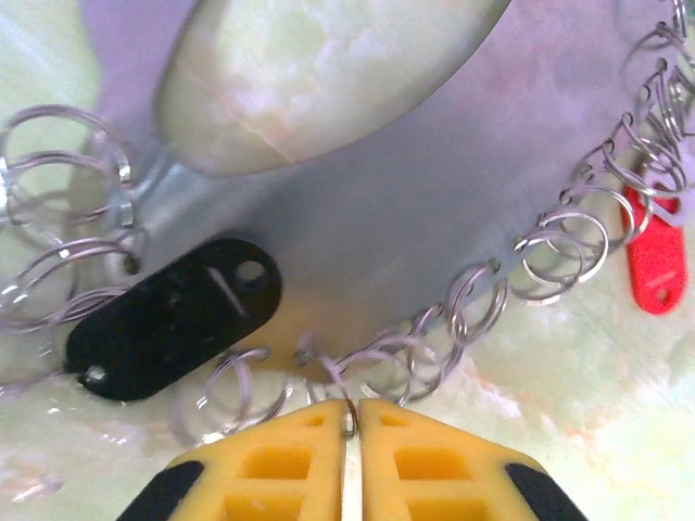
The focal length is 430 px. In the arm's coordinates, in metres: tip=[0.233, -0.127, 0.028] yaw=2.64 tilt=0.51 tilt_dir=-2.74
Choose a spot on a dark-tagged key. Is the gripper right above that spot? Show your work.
Dark-tagged key: pixel (191, 309)
Spot straight below the gripper: (330, 366)
Error right in the picture ≈ -0.033 m
Error up in the picture ≈ 0.019 m
Picture right, in the arm's axes = (cos(yaw), sin(yaw)) = (cos(2.64), sin(2.64)) = (-0.877, 0.481)
Picture up, in the arm's axes = (-sin(yaw), cos(yaw)) = (-0.481, -0.877)
Move = error right × picture right + error up × picture up = -0.033 × (-0.877, 0.481) + 0.019 × (-0.481, -0.877) = (0.020, -0.033) m
New position = tip + move = (0.233, -0.127) + (0.020, -0.033) = (0.253, -0.160) m
Length of the move = √(0.020² + (-0.033)²) = 0.039 m
Lined up (within 0.02 m)? 0.039 ≥ 0.02, so no
